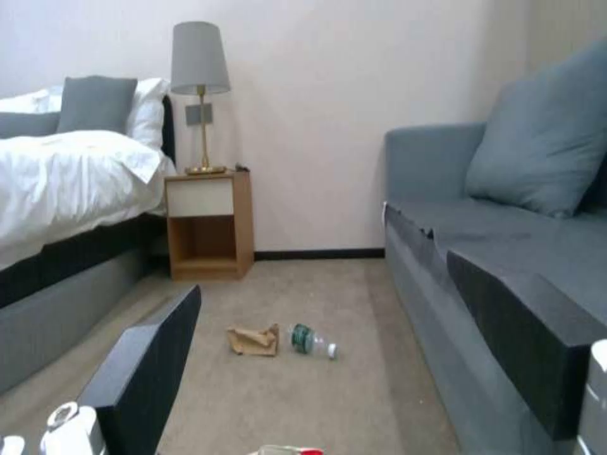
Let me know the depth of the point at (403, 243). Roughly 107.5 centimeters
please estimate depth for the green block Not in view
Give me the depth of the point at (455, 207). Roughly 118.5 centimeters
Can you see a paper bag? True or false? True
